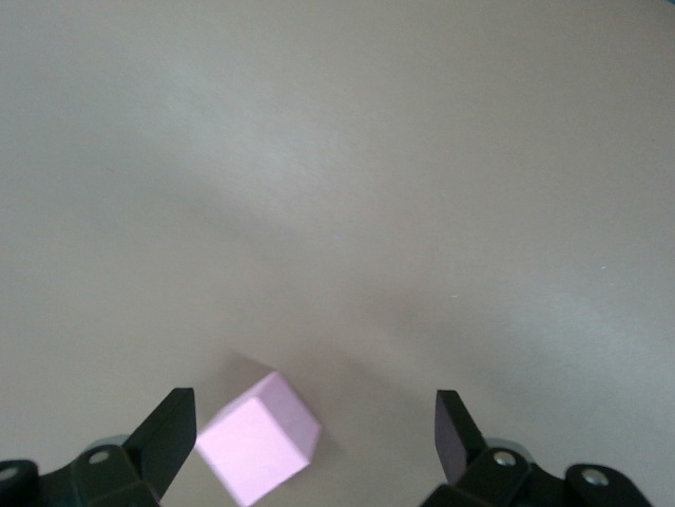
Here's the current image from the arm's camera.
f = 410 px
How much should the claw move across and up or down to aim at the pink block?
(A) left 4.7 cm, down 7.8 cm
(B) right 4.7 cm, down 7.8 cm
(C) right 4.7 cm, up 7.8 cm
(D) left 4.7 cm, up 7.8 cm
(A)
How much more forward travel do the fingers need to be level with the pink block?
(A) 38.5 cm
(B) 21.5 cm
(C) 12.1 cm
(C)
